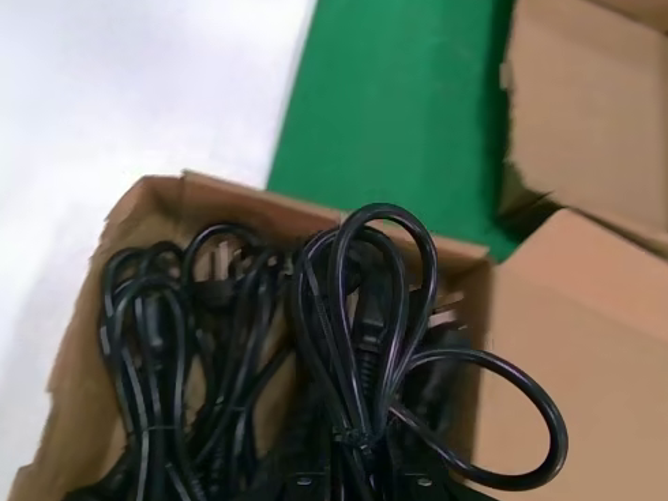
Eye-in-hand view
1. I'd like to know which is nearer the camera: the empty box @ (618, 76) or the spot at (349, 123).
the spot at (349, 123)
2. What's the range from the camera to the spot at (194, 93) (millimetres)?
about 355 mm
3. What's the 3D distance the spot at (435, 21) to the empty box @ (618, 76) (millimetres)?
about 170 mm
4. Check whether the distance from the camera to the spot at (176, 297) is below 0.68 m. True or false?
true
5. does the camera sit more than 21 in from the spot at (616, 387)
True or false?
false
